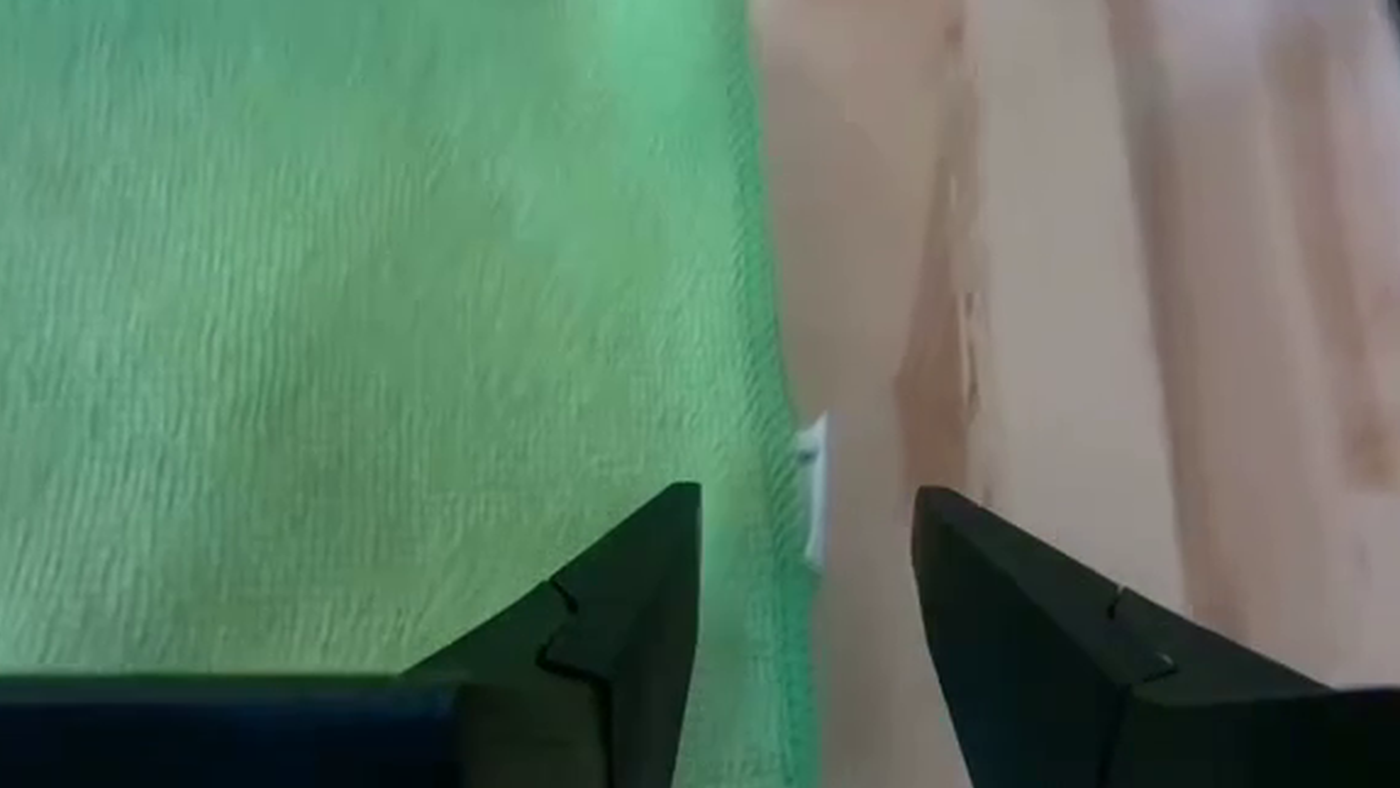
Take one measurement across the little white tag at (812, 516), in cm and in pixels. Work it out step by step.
Actual span ≈ 2.1 cm
Endpoints: (812, 423), (812, 569)
Span in pixels = 569 − 423 = 146 px
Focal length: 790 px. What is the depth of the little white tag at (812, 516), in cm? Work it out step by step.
Depth = focal length × actual span ÷ span in pixels = 790 × 2.1 ÷ 146 = 11.4 cm
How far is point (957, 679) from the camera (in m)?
0.090
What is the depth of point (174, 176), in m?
0.104
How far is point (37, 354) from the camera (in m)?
0.094
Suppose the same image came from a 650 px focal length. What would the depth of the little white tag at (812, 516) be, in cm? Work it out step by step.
Depth = focal length × actual span ÷ span in pixels = 650 × 2.1 ÷ 146 = 9.3 cm
